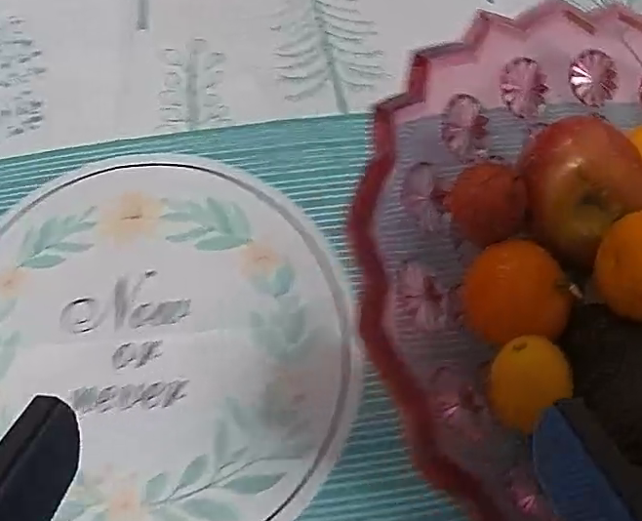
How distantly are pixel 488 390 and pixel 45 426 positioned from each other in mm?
155

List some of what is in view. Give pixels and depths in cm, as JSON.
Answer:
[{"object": "dark avocado", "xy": [640, 390], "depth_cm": 18.7}, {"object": "tablecloth", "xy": [147, 49], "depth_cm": 33.4}, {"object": "red apple", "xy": [586, 190], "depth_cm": 22.4}, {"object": "pink plate", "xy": [499, 49], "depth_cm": 25.5}, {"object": "round printed emblem", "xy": [147, 371], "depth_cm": 25.0}]

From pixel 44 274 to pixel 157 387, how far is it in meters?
0.08

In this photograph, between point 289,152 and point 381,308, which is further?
point 289,152

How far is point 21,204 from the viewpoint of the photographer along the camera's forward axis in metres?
0.28

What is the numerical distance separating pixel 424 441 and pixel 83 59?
0.30 m

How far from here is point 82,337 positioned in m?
0.26

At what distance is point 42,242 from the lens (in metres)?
0.28

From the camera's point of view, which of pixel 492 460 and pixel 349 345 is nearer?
pixel 492 460

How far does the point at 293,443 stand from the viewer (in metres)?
0.24

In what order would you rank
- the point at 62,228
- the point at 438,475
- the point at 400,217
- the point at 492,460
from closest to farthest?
1. the point at 438,475
2. the point at 492,460
3. the point at 400,217
4. the point at 62,228

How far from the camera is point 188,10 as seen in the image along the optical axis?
1.146 ft

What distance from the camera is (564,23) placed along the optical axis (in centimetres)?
26.0

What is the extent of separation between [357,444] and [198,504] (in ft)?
0.23

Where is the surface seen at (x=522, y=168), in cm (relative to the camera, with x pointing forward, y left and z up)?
(24.1, -8.5, 3.8)

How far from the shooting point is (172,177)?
0.29 m

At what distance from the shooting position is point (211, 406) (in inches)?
9.60

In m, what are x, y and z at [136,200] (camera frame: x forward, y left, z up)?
(0.287, 0.092, 0.029)
